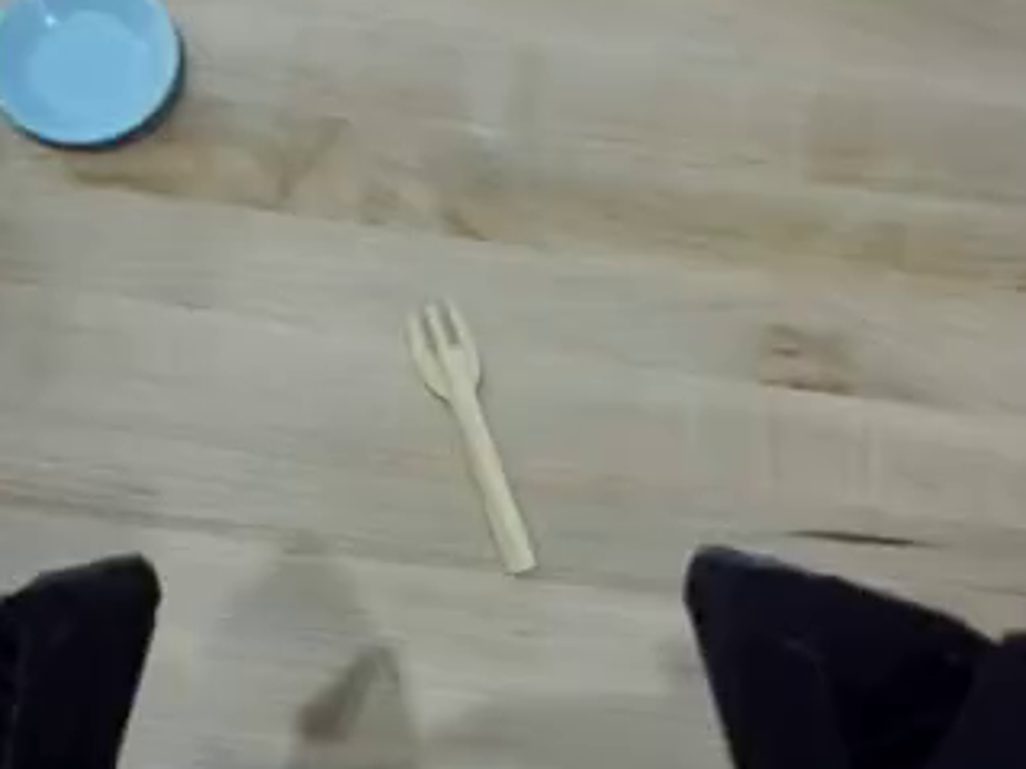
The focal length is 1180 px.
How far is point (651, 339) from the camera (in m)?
0.477
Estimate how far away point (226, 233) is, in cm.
48.1
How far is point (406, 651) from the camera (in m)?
0.449
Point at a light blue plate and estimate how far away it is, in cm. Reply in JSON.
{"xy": [82, 46], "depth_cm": 49.1}
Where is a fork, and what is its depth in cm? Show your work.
Position in the image: (439, 333)
Edge pixels: (427, 308), (531, 568)
Apparent span = sqrt((531 - 427)^2 + (568 - 308)^2) = 280 px
Real span: about 11.2 cm
Distance = focal length * real span / apparent span = 1180 * 11.2 / 280 = 47.2 cm
